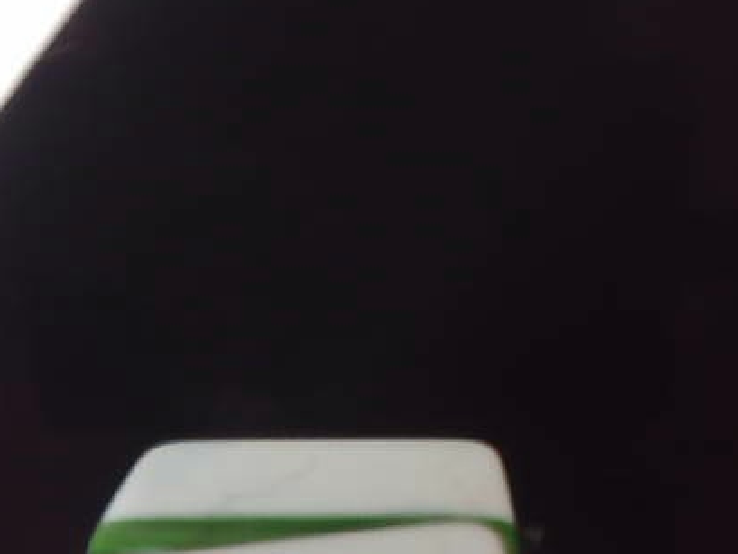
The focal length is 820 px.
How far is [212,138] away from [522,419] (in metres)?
0.078

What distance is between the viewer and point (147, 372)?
157 mm

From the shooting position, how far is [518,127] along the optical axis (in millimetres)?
143

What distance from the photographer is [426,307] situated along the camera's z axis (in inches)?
5.99

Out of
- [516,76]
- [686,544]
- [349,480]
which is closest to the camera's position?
[349,480]

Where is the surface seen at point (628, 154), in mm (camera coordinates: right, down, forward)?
(46, -22, 144)

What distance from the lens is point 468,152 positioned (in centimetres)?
14.5

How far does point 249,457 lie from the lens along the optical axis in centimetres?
9.6

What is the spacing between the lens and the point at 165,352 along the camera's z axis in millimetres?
156

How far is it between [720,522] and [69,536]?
12.7 cm

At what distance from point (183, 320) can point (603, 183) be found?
0.081 meters

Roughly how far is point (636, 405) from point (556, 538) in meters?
0.031

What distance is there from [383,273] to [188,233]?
0.036m

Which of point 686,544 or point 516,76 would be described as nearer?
point 516,76

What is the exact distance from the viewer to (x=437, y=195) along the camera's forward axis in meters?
0.147

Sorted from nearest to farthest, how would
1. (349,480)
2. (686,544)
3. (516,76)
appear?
(349,480), (516,76), (686,544)

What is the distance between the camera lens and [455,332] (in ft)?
0.502

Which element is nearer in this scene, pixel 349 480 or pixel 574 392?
pixel 349 480

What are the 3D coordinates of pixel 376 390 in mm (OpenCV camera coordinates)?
(1, 22, 156)

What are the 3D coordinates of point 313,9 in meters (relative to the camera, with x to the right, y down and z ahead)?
(-0.010, -0.046, 0.140)

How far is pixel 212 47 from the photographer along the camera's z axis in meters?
0.142

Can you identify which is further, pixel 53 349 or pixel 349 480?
pixel 53 349
